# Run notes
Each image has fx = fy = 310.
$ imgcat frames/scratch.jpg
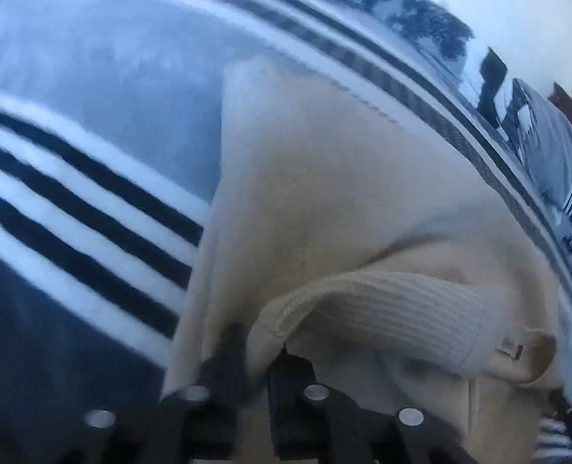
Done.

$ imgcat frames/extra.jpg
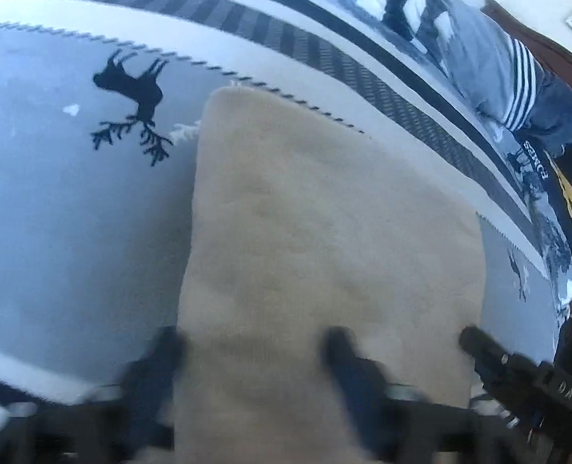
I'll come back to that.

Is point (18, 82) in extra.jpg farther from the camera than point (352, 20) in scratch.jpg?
No.
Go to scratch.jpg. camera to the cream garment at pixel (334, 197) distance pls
Approx. 0.195 metres.
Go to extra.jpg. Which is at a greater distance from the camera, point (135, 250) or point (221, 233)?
Point (135, 250).
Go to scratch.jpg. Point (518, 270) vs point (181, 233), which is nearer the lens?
Point (181, 233).
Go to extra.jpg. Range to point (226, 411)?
Approx. 0.092 metres.
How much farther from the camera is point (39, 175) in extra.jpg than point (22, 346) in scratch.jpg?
0.022 metres.
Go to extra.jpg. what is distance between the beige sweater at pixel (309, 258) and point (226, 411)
Approx. 0.068 metres.
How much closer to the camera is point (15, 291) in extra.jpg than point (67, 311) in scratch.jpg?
0.023 metres.
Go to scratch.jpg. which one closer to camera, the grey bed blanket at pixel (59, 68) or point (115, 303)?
Point (115, 303).
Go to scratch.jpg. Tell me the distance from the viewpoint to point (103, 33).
Approx. 0.228 metres.
